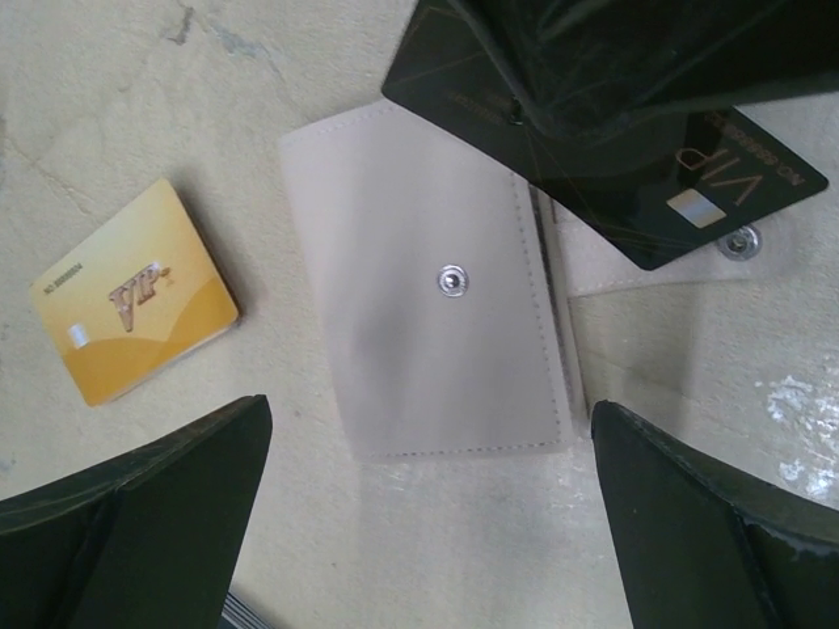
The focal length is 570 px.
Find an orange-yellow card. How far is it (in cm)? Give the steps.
Pixel: (133, 300)
Edge pixels: (92, 235), (169, 359)
Span in pixels = √((169 − 92)² + (359 − 235)²) = 146 px
Actual span ≈ 5.4 cm
Depth = focal length × actual span / span in pixels = 570 × 5.4 / 146 = 21.1 cm
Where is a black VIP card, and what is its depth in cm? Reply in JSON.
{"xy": [695, 173], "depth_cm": 12.1}
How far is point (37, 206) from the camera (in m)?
0.225
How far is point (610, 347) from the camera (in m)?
0.163
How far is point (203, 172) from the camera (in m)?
0.196
